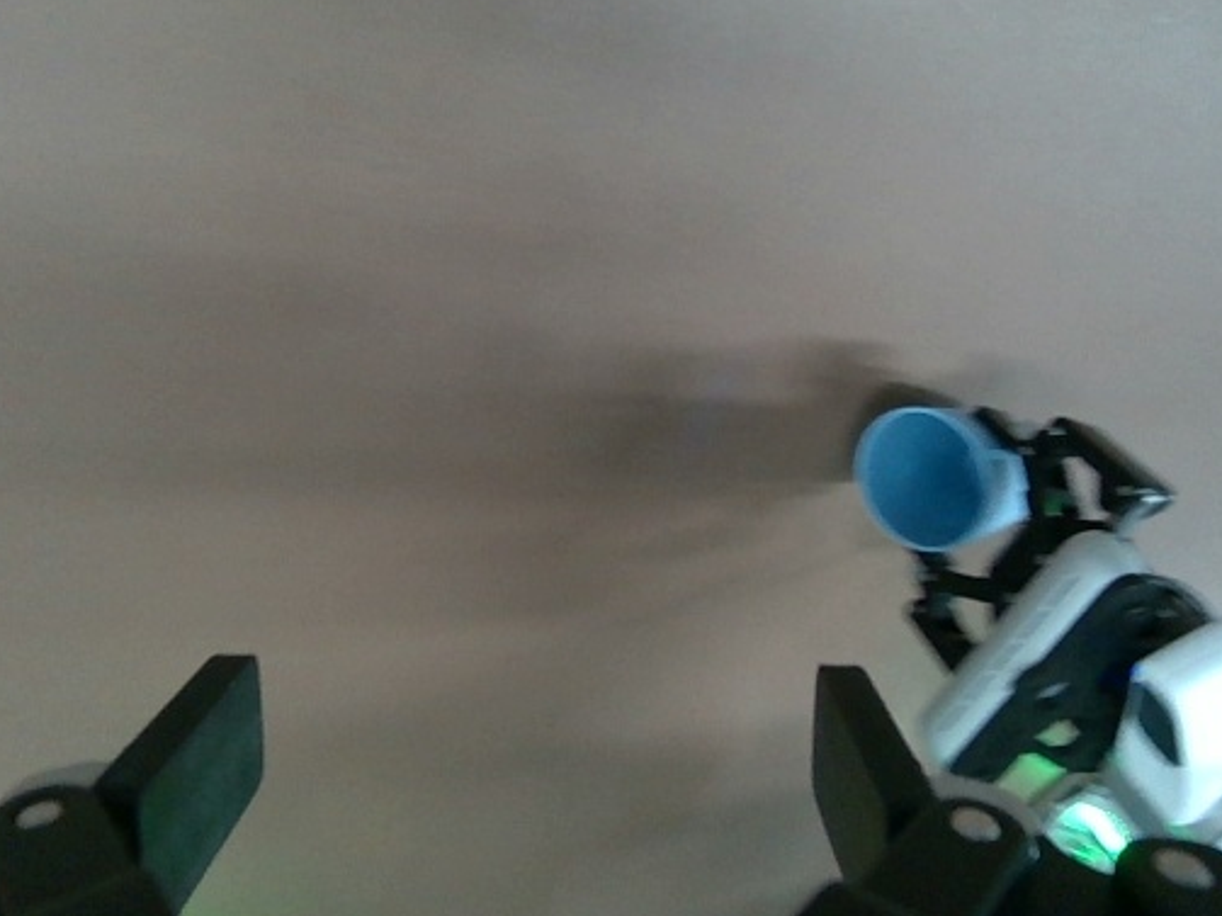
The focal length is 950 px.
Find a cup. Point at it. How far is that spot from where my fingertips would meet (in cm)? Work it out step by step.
Where the fingertips would meet: pixel (538, 716), depth ~ 16.4 cm
Cup: pixel (938, 482), depth ~ 52.2 cm
Forward = object depth - fingertip depth = 52.2 - 16.4 = 35.8 cm
Right of the fingertips ~ 20.0 cm
Down from the fingertips ~ 0.6 cm
Straight-line distance = sqrt(forward**2 + right**2 + down**2) = sqrt(35.8**2 + 20.0**2 + 0.6**2) = 41.0 cm
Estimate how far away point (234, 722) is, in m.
0.141
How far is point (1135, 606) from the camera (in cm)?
37.8
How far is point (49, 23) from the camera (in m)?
0.308
